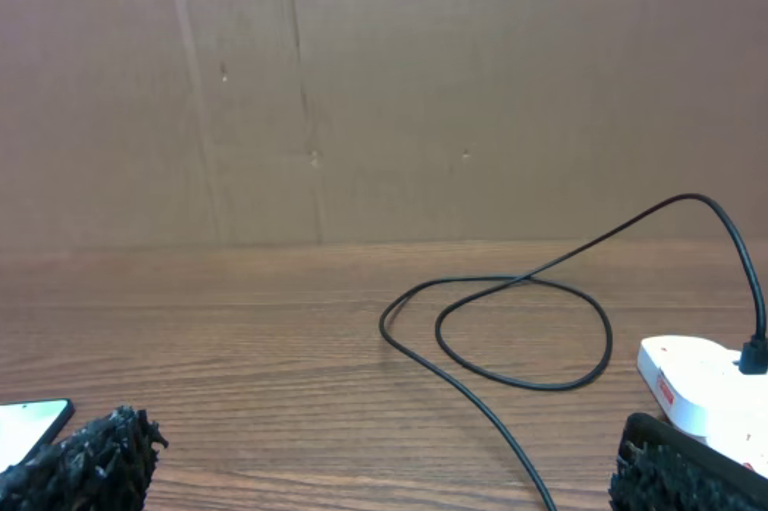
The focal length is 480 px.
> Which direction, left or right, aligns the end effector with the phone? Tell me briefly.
Left, I think.
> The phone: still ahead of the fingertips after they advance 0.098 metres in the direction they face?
yes
